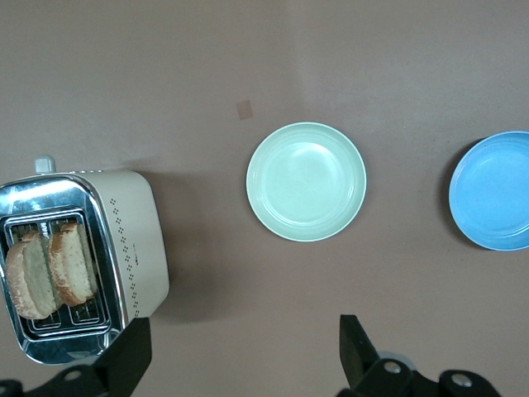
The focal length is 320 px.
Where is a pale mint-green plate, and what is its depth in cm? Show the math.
Pixel: (306, 177)
Opposite edges: (246, 181), (365, 181)
Apparent size = 365 − 246 = 119 px
Real size ≈ 20.0 cm
Depth = focal length × real size ÷ apparent size = 320 × 20.0 ÷ 119 = 53.8 cm
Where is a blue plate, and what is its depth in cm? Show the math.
Pixel: (489, 184)
Opposite edges: (488, 137), (488, 248)
Apparent size = 248 − 137 = 111 px
Real size ≈ 18.5 cm
Depth = focal length × real size ÷ apparent size = 320 × 18.5 ÷ 111 = 53.3 cm
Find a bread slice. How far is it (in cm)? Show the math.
Pixel: (69, 254)
Opposite edges: (50, 269), (91, 259)
Apparent size = √((91 − 50)² + (269 − 259)²) = 42 px
Real size ≈ 4.7 cm
Depth = focal length × real size ÷ apparent size = 320 × 4.7 ÷ 42 = 35.8 cm
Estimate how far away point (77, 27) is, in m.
0.543
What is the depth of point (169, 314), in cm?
59.8
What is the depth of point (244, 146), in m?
0.556
